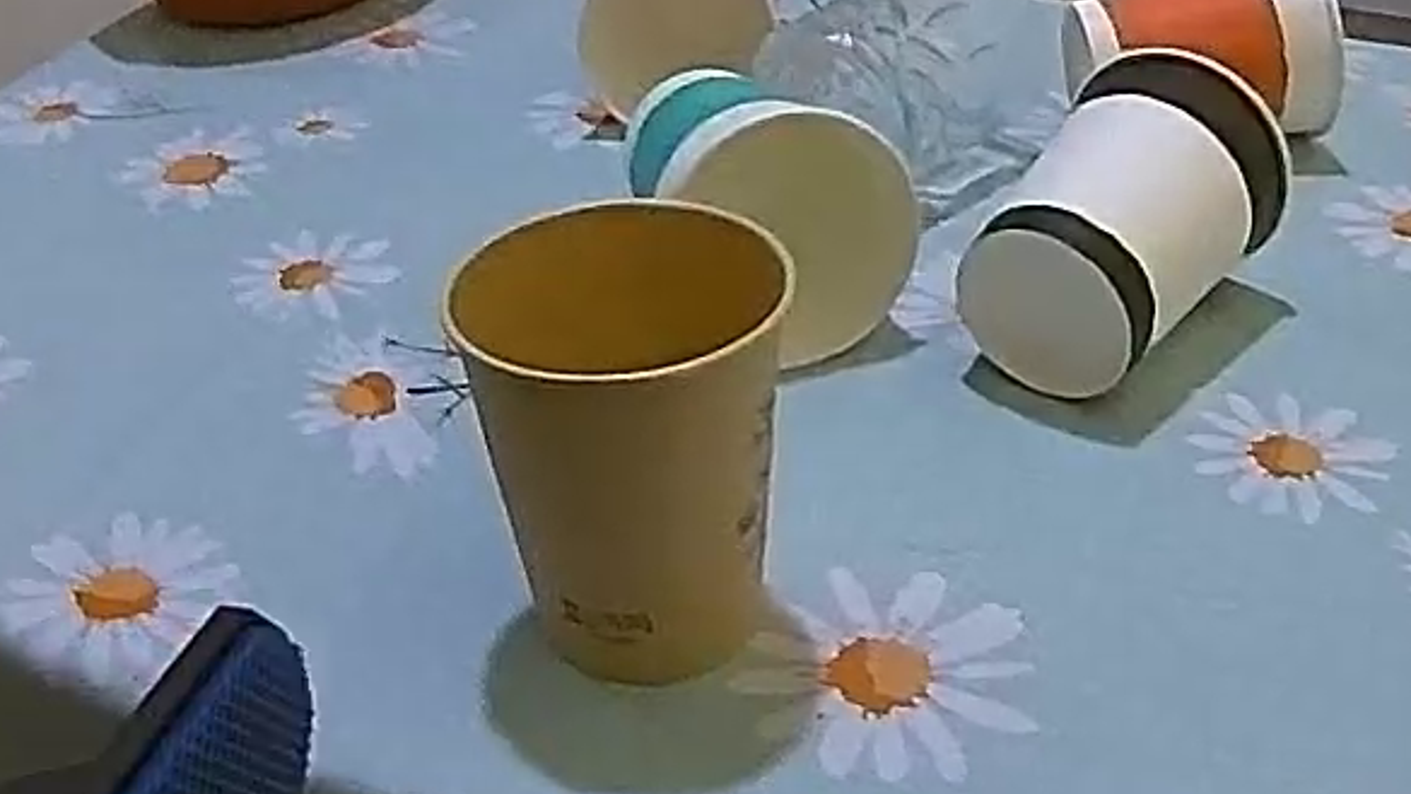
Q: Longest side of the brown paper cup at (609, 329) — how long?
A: close to 10.2 centimetres
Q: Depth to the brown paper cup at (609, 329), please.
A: Somewhere near 31.9 centimetres.
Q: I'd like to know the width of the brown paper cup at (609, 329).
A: About 5.6 centimetres.
